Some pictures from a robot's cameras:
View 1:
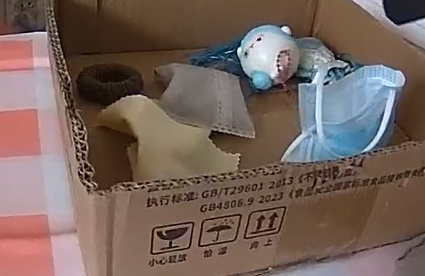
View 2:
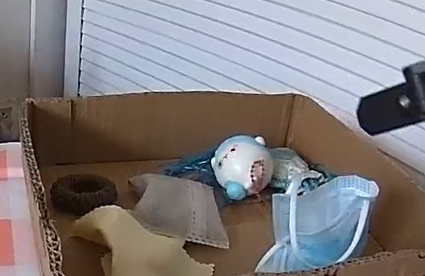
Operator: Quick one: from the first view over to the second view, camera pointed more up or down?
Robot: Up.
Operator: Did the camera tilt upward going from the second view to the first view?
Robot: No.
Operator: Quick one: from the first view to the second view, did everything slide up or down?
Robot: Down.
